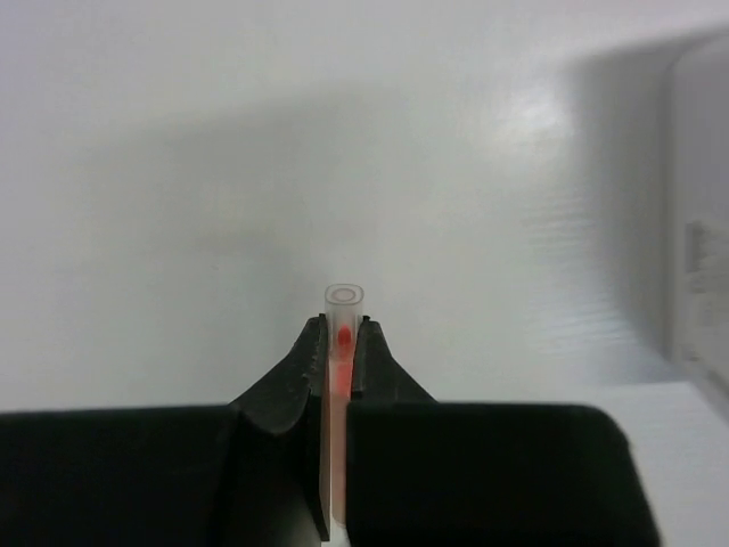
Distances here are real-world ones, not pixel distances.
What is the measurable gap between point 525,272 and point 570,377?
5.8cm

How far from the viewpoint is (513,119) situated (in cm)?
18.2

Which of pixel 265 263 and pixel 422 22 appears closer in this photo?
pixel 422 22

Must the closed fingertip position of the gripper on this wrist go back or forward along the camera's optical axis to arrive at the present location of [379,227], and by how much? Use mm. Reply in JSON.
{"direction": "forward", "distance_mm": 55}

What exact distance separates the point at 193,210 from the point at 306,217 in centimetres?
5.7

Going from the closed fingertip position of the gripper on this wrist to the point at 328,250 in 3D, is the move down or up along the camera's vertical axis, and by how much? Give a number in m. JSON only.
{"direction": "up", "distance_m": 0.030}

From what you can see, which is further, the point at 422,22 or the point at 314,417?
the point at 422,22

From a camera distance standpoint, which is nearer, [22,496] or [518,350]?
[22,496]

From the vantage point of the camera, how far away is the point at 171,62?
0.639ft

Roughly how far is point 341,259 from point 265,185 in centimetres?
4.9

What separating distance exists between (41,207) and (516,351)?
250 millimetres

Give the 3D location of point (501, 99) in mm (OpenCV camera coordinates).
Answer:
(54, -71, 180)

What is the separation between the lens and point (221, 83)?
19.4 cm

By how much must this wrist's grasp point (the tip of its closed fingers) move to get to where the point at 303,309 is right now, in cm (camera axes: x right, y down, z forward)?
(-2.6, -0.1, 7.4)

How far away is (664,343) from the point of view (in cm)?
20.2

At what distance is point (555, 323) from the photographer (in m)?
0.207

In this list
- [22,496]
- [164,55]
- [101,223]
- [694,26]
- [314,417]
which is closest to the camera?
[22,496]

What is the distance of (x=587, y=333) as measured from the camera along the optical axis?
206 millimetres

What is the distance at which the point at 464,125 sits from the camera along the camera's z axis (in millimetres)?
186

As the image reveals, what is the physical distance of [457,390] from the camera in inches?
8.87

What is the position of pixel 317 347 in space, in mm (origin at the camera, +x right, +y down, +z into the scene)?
(-13, 19, 115)

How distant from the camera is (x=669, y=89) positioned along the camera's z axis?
17.0cm

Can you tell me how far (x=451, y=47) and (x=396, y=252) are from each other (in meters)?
0.088

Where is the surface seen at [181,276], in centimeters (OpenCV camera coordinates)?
(-9.6, 0.1, 22.8)

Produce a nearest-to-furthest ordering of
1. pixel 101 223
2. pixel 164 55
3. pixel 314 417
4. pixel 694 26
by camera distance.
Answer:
pixel 314 417, pixel 694 26, pixel 164 55, pixel 101 223

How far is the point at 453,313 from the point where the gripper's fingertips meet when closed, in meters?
0.079
